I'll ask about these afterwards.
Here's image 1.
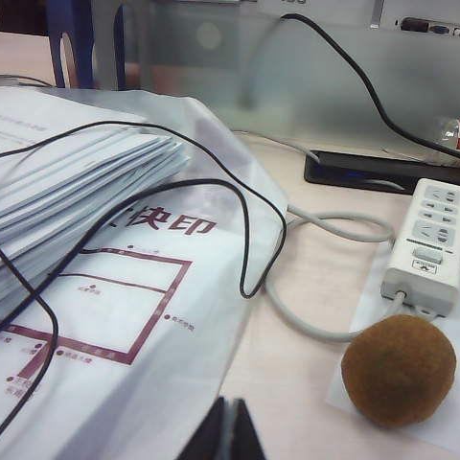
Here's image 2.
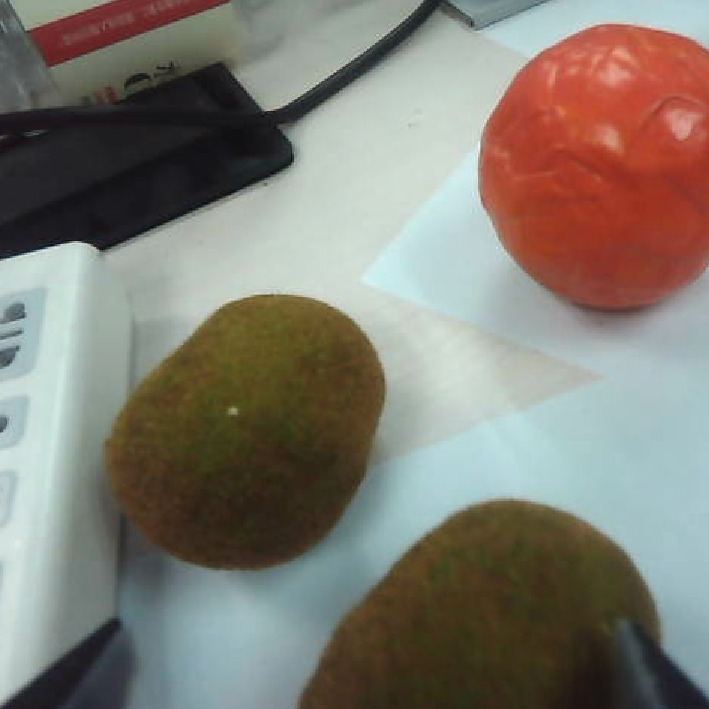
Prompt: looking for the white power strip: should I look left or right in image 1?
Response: Right.

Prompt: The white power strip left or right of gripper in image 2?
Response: Left.

